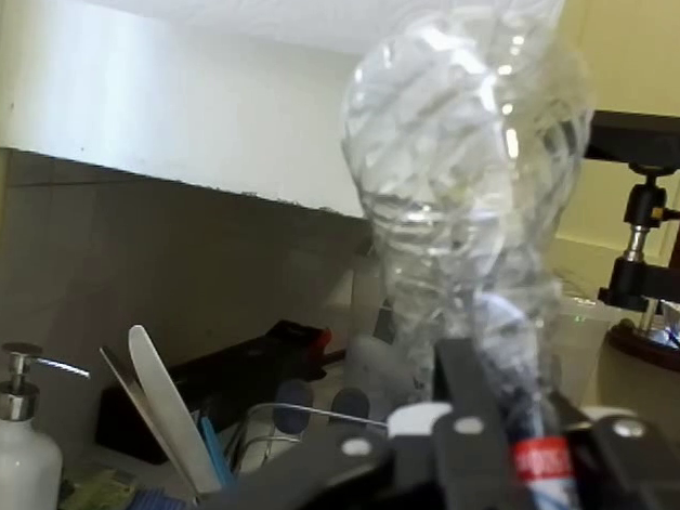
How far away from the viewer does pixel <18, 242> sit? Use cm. around 66.9 centimetres
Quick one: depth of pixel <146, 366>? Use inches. around 19.9 inches
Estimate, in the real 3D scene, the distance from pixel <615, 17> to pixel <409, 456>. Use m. around 0.831 metres
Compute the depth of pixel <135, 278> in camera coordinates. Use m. around 0.993 metres
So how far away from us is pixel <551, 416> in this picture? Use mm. around 134 millimetres
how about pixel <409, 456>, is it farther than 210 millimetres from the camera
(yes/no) no
